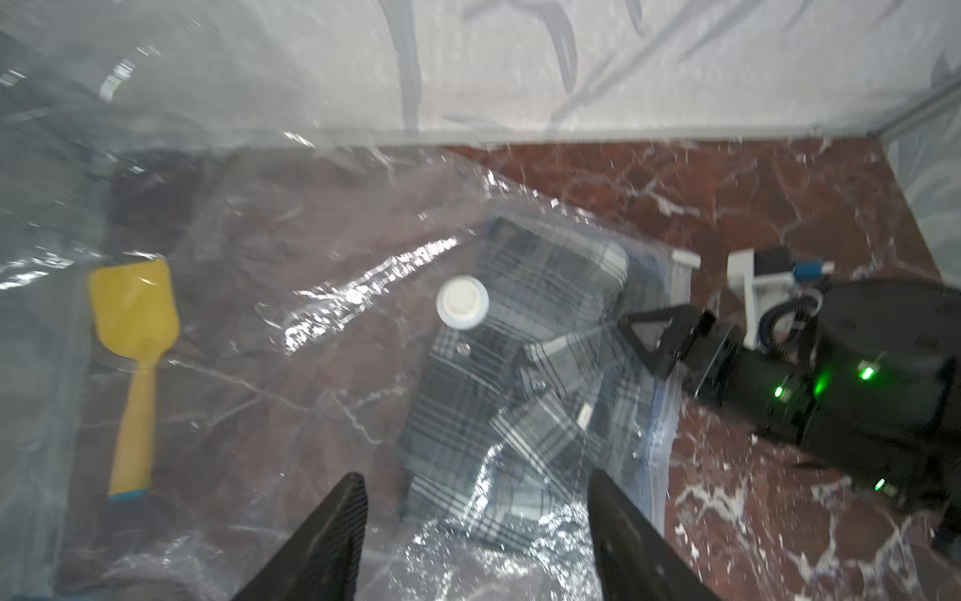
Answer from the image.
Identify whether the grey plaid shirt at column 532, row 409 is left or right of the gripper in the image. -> right
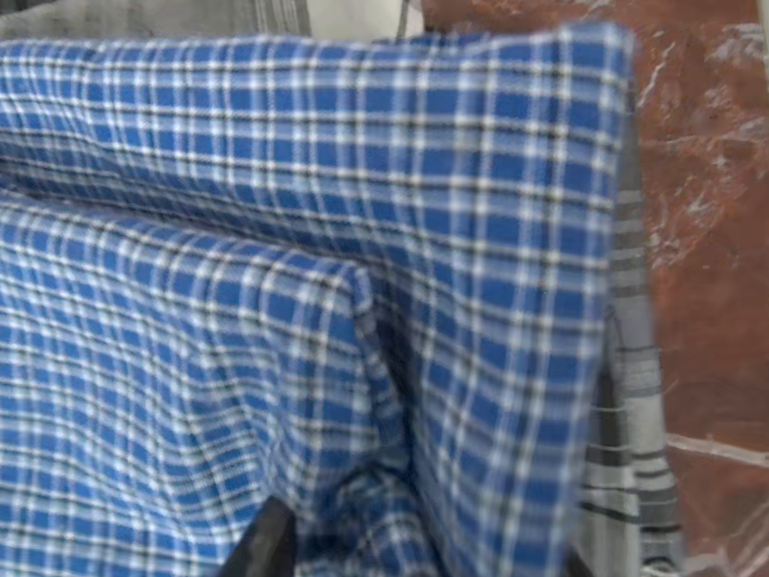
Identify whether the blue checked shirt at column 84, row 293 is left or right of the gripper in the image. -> left
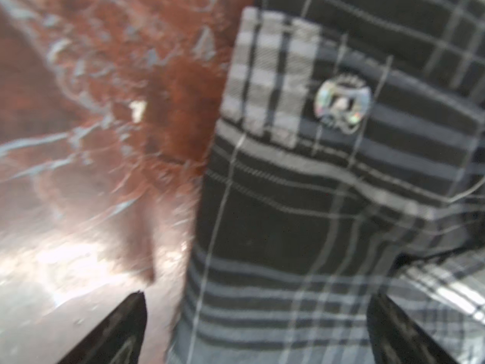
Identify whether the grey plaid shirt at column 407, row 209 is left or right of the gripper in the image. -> right
